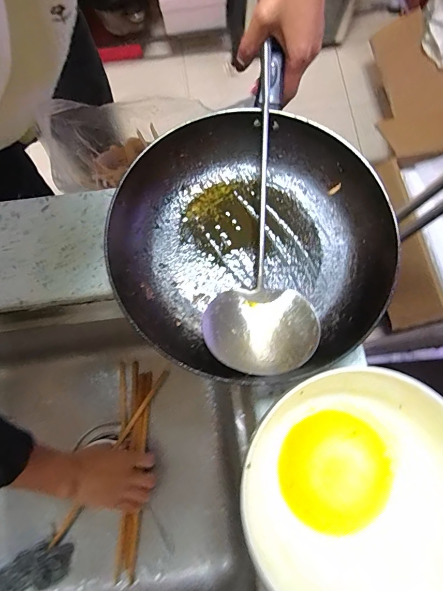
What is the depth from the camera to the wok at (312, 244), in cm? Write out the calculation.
Opposite edges: (104, 244), (398, 244)
Real size across the view ~ 28.4 cm
Apparent size = 398 - 104 = 294 px
Focal length ~ 360 px
Distance = focal length * real size / apparent size = 360 * 28.4 / 294 = 34.8 cm
